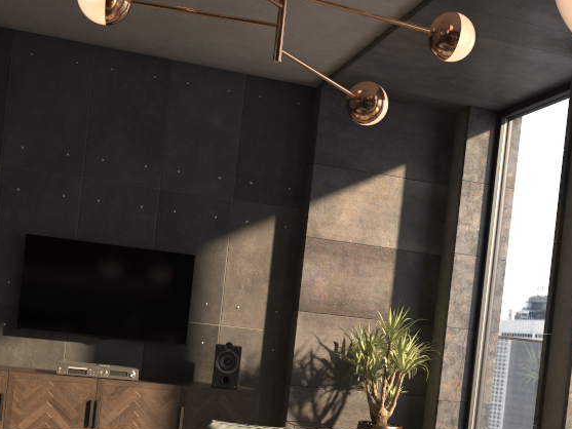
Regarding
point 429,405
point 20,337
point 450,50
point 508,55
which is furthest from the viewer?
point 429,405

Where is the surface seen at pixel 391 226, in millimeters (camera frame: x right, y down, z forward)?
(879, 98, 7553)

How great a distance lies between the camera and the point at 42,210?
23.2 feet

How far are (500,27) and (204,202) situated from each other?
111 inches

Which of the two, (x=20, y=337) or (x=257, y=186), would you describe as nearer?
(x=20, y=337)

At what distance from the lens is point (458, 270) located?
731cm

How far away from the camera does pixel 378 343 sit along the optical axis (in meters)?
6.99

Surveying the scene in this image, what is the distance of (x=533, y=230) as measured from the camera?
671cm

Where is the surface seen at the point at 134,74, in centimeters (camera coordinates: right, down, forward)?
(-117, -106, 735)

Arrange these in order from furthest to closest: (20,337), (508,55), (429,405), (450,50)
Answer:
(429,405)
(20,337)
(508,55)
(450,50)

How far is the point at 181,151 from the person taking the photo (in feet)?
24.2

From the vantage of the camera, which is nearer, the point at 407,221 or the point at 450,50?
the point at 450,50

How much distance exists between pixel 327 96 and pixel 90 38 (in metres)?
1.85

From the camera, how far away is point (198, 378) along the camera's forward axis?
7244mm

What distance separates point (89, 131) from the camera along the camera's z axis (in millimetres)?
7224

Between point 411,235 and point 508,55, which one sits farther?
point 411,235

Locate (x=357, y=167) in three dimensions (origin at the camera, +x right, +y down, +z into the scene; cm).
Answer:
(59, -38, 753)

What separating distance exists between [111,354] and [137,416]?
69cm

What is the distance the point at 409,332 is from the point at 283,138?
1911mm

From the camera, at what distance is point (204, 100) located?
7.47 m

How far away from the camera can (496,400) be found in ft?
22.4

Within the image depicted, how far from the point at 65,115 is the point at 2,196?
78cm

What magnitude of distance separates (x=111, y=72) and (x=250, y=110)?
1.10 metres
